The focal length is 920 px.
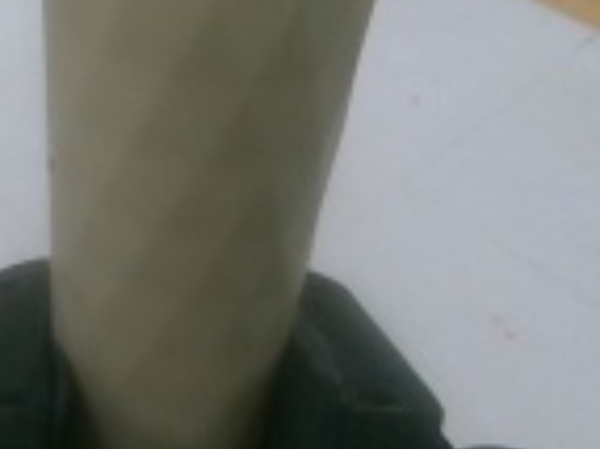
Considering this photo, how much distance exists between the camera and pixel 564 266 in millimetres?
351

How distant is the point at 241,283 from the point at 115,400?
1.8 centimetres

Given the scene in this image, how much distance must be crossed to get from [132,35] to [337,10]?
1.4 cm

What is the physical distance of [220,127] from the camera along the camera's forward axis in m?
0.067

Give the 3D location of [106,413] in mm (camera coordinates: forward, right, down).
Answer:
(84, -18, 18)

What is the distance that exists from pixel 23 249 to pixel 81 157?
0.250m

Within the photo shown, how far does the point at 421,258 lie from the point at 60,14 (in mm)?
283

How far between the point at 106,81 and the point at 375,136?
1.058ft

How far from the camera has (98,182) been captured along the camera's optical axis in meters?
0.071

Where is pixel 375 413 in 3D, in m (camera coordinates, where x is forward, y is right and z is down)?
(0.077, 0.006, 0.015)

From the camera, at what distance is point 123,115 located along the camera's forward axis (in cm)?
6.7

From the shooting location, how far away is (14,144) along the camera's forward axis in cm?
34.3

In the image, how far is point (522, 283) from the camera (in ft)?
1.122

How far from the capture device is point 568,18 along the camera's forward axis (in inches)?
18.38

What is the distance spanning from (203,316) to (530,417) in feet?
0.794

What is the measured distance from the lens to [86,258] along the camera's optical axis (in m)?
0.076

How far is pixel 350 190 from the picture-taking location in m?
0.360

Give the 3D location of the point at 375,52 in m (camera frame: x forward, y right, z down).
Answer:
(0.424, 0.030, -0.074)
